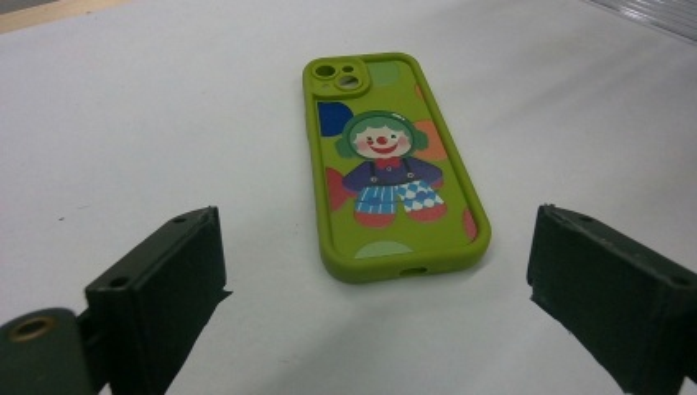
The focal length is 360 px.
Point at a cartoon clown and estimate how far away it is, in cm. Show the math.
Location: (393, 178)
Endpoints: (344, 176), (424, 162)
Span in pixels = √((424 − 344)² + (176 − 162)²) = 81 px
Real span ≈ 4.1 cm
Depth = focal length × real span ÷ span in pixels = 360 × 4.1 ÷ 81 = 18.2 cm
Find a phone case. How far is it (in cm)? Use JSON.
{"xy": [403, 223], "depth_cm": 16.2}
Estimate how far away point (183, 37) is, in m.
0.28
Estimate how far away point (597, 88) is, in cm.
24.0
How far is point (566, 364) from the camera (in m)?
0.14
